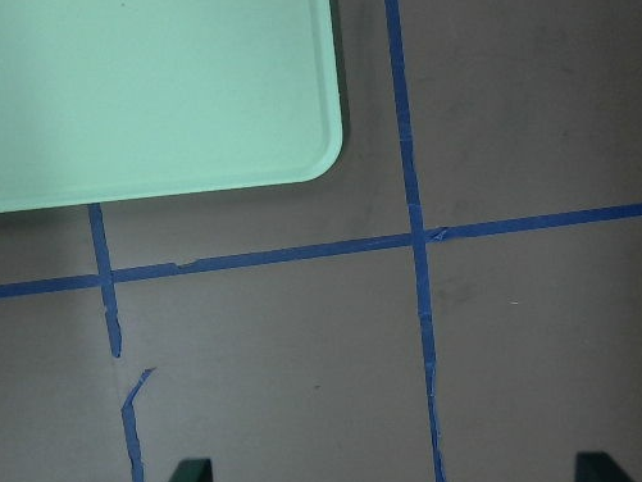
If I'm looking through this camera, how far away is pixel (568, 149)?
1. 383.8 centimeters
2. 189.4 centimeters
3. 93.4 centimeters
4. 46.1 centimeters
4
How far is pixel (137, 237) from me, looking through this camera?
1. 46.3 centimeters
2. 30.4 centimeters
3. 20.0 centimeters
1
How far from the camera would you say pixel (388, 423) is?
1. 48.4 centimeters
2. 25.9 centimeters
1
